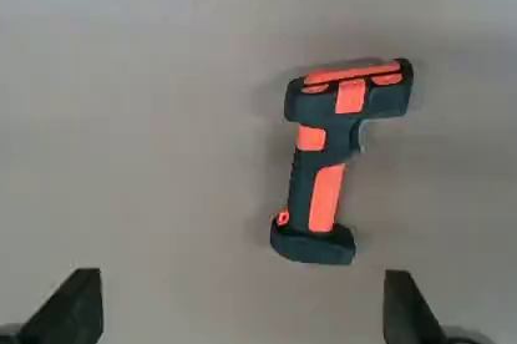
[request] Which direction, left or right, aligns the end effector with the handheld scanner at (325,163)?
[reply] Right.
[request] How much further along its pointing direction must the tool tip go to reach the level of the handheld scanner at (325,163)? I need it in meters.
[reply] 0.257 metres.
